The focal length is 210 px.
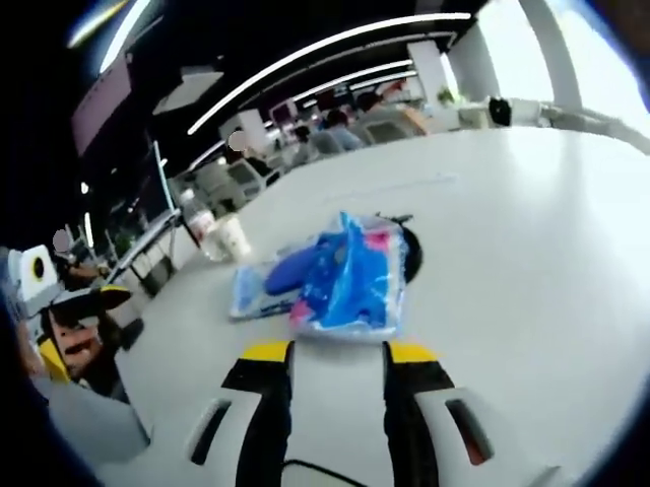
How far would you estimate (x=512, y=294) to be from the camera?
14.5 centimetres

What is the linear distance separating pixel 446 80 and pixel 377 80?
176.5 cm

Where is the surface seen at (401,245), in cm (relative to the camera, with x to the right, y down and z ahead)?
(7.2, -0.2, 22.6)

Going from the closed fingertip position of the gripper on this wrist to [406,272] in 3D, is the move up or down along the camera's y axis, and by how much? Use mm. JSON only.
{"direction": "up", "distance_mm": 29}

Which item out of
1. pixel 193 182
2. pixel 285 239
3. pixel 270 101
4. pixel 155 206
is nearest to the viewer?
pixel 285 239

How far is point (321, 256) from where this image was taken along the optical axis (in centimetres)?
24.6

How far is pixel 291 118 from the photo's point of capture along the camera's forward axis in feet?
9.615

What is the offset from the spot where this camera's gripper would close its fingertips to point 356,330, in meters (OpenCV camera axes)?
(0.006, 0.011, 0.035)

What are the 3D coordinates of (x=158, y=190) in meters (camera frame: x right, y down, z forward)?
(-0.556, -0.179, 0.492)

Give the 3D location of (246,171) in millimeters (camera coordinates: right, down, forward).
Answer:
(-997, -841, 2161)

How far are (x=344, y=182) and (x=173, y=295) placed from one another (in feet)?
1.792

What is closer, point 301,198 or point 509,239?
point 509,239

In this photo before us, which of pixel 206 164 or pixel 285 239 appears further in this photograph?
pixel 206 164

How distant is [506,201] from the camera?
0.254 m

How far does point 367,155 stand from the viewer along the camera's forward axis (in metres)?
0.800

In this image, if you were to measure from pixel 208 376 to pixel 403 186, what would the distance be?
18.32 inches

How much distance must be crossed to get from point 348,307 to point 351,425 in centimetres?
9.9

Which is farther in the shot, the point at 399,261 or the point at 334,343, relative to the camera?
the point at 399,261

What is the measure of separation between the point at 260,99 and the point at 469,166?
5.928 meters

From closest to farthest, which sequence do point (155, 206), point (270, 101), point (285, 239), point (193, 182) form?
1. point (285, 239)
2. point (155, 206)
3. point (193, 182)
4. point (270, 101)

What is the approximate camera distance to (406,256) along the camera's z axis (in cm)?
23.1

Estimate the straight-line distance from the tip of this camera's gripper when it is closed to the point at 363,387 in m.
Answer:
0.055

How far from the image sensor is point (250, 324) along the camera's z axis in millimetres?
243

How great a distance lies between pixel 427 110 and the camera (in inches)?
93.35

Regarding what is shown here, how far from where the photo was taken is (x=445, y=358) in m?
0.133

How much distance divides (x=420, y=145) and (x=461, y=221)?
22.53 inches

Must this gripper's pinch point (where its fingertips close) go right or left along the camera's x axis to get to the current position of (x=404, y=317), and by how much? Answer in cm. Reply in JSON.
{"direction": "right", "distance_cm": 5.1}
